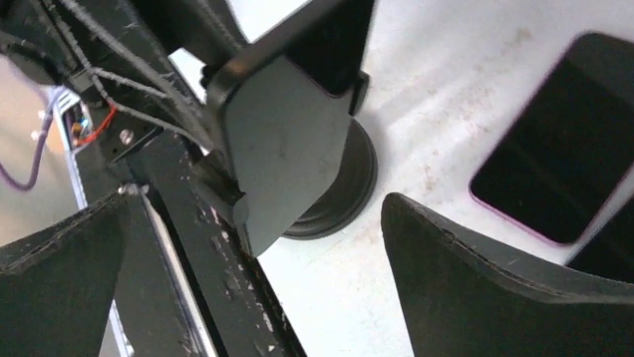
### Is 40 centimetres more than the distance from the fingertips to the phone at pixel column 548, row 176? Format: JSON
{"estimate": true}

